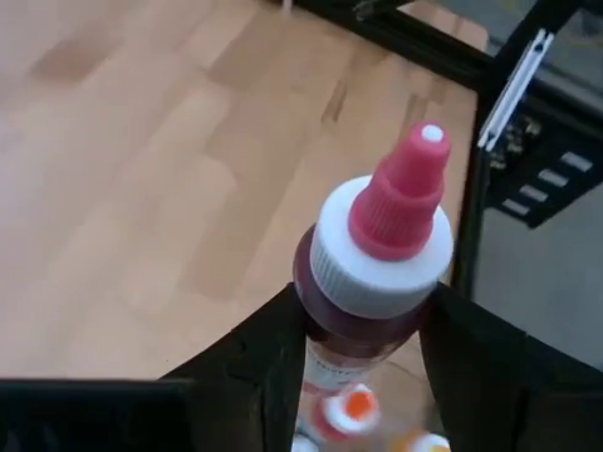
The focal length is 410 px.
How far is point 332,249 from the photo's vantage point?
80 millimetres

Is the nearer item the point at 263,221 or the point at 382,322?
the point at 382,322

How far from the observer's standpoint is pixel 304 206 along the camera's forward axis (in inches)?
16.19

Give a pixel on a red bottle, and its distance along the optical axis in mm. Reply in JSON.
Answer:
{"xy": [362, 313], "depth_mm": 84}

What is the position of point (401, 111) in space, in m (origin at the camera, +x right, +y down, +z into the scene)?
(0.130, -0.149, 0.524)

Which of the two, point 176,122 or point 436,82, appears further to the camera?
point 436,82

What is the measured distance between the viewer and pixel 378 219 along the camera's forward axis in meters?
0.075

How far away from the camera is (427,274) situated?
80mm

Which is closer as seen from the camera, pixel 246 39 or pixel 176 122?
pixel 176 122

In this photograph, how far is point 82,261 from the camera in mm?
328

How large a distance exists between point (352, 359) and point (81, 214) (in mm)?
321

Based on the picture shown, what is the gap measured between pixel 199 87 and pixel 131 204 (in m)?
0.165

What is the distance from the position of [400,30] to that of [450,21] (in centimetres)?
14.0

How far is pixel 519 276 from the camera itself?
1505 millimetres

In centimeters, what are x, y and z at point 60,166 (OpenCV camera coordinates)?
(-21.3, -5.3, 36.4)

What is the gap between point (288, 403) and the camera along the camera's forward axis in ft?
0.280

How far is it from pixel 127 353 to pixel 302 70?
0.379m

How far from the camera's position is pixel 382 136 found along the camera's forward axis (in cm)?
49.2
